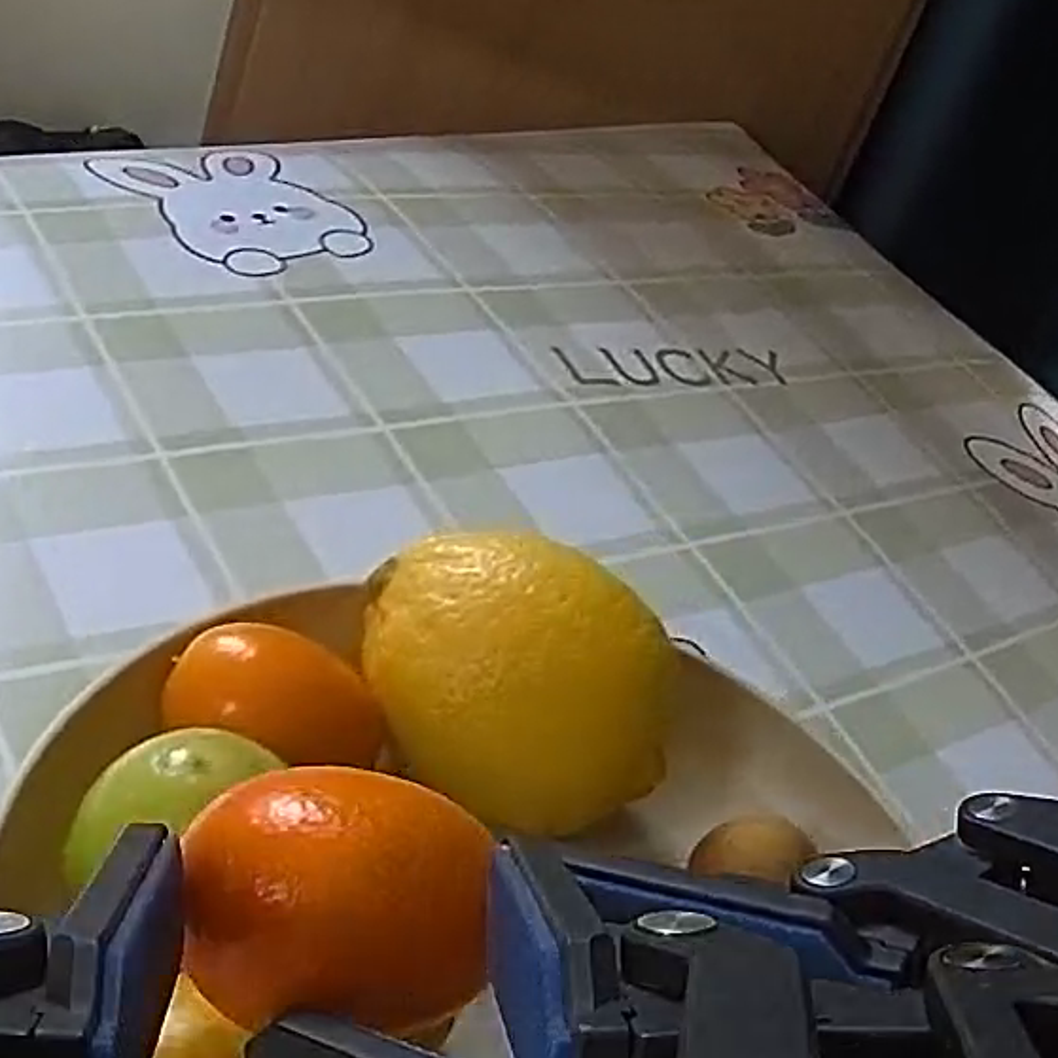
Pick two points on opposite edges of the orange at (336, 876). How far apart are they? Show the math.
True span: about 2.7 cm
Edges: (335, 1010), (338, 766)
Apparent span = sqrt((338 - 335)^2 + (1010 - 766)^2) = 244 px
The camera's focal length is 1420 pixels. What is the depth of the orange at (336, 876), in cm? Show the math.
Depth = focal length * true span / apparent span = 1420 * 2.7 / 244 = 15.7 cm
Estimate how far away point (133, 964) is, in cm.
11.6
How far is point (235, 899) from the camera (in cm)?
14.6
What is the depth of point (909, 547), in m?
0.402
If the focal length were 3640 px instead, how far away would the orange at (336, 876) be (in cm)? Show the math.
Depth = focal length * true span / apparent span = 3640 * 2.7 / 244 = 40.3 cm
